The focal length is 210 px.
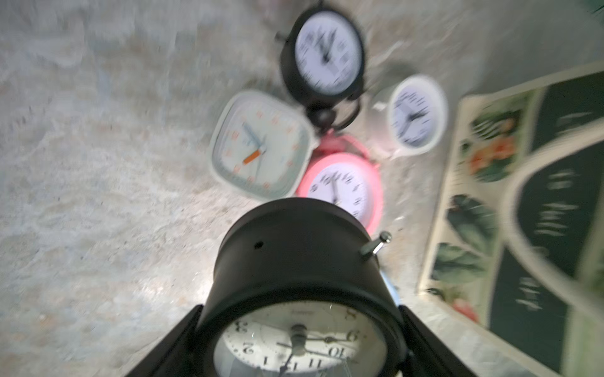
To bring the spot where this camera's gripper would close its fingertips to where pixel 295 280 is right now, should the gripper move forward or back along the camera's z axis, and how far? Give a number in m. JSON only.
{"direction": "back", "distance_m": 0.034}

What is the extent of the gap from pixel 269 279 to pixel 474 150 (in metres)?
0.36

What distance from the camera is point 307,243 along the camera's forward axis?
75mm

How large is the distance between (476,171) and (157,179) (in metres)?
0.40

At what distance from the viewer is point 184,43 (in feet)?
0.70

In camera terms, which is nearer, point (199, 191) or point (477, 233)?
point (199, 191)

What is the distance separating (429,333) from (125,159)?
0.26m

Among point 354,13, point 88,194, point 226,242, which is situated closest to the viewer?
point 226,242

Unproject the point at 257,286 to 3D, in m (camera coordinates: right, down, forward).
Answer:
(-0.012, 0.026, 0.061)

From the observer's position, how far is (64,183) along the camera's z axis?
19.2 centimetres

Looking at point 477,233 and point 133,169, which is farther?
point 477,233

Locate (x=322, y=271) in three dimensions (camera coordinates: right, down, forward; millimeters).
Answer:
(7, 23, 64)

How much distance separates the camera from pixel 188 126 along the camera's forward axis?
21.7cm

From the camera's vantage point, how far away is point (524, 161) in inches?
9.50

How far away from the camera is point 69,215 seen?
0.20 metres

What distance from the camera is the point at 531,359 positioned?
21.0 centimetres

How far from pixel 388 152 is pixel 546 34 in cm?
37.6

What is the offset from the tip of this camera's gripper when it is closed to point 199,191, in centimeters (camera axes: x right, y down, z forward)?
(-10.5, -5.2, 13.1)

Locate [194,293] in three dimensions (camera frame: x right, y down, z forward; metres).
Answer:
(-0.116, 0.106, 0.237)

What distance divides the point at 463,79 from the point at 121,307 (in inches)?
20.51

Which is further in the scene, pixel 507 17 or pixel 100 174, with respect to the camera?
pixel 507 17

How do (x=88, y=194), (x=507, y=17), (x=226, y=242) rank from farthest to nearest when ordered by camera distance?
(x=507, y=17)
(x=88, y=194)
(x=226, y=242)

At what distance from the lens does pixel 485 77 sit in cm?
32.9

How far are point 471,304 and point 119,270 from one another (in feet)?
1.33

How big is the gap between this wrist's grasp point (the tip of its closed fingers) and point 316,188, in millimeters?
154

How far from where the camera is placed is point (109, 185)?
0.20m

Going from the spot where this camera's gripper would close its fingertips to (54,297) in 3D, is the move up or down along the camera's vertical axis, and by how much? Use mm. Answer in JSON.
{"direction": "down", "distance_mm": 43}
